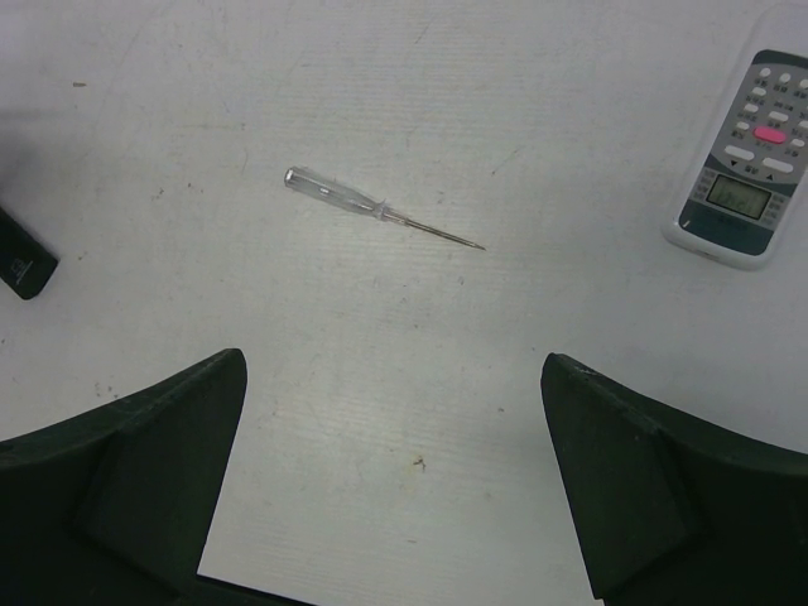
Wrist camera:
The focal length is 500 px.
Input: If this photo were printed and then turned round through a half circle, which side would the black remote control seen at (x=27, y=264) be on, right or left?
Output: Right
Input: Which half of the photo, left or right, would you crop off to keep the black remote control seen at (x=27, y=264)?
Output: Right
